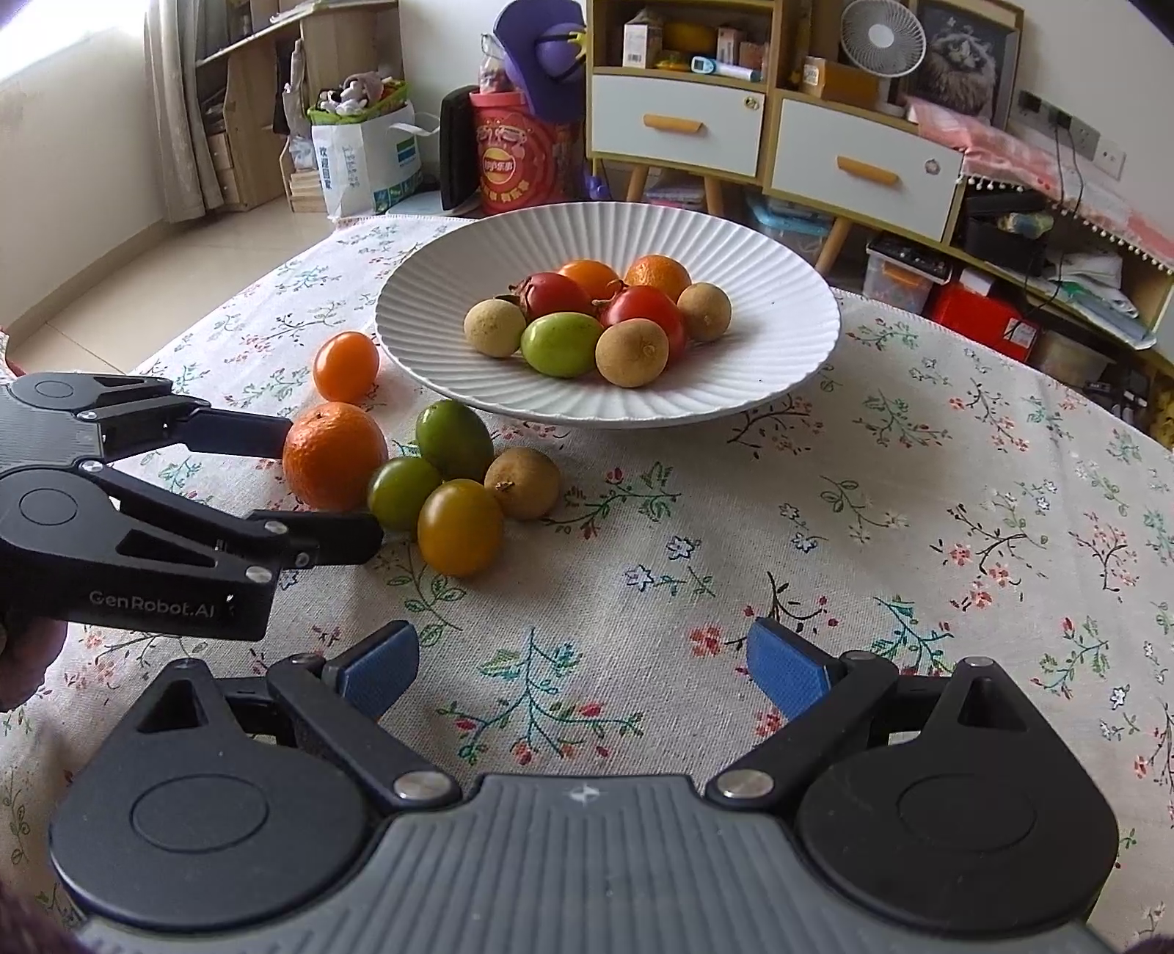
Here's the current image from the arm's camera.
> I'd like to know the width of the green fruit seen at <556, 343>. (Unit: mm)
28 mm
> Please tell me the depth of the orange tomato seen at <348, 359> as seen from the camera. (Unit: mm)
224 mm
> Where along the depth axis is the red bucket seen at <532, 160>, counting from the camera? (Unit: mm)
1109 mm
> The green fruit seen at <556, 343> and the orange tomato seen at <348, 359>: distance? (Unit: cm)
9.7 cm
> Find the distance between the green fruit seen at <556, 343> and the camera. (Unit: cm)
20.3 cm
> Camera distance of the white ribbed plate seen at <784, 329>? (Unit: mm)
216 mm
